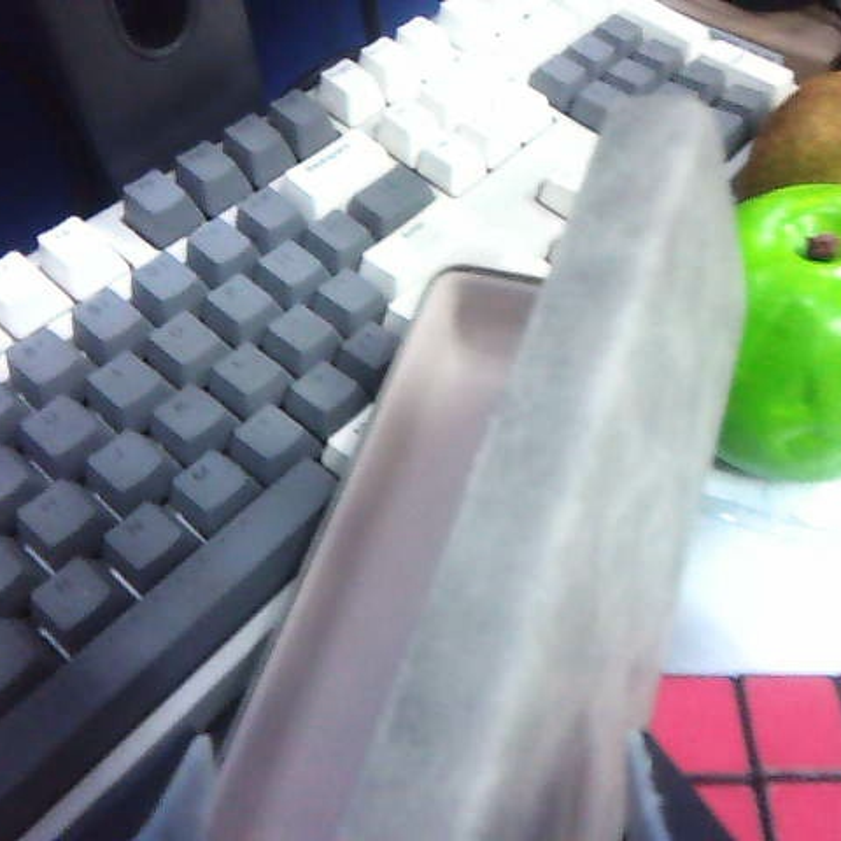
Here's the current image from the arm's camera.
1. Which half, bottom or top, does the case seen at column 565, row 528 occupy after the frame is given a three-quarter turn clockwise? Return JSON.
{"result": "top"}
2. If a hook dragged the keyboard seen at column 181, row 368 horizontally until it lined up with the picture's centre, would it move left or right? Return JSON.
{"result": "right"}
